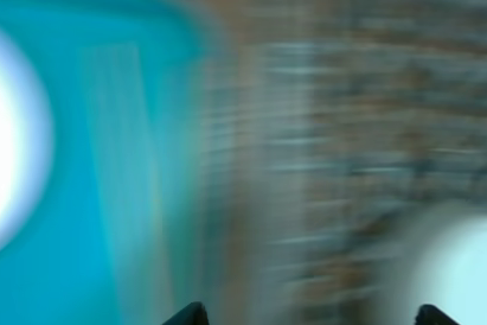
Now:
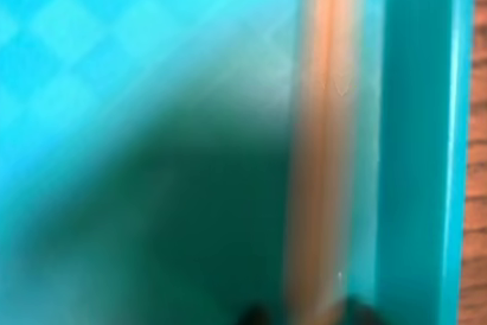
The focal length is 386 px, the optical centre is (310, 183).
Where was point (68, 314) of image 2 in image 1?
[112, 204]
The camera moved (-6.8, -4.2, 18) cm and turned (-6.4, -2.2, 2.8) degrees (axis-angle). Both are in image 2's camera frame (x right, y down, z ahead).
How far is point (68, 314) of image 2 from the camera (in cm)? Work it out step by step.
Match in image 1: (112, 204)
Lens distortion: small
Without the rotation = (112, 204) rotated by (6.4, 2.2, -2.8) degrees = (131, 170)
Shift in y = 170 - 314 = -144 px
Pixels from centre = 170 - 183 = -13 px
Depth = (focal length * move down - pixels from centre * move ahead) / shift = (386 * (-4.2) - (-13) * 18) / (-144) = (-1621.2 - (-234)) / (-144) = -1387.2 / (-144) = 9.6 cm
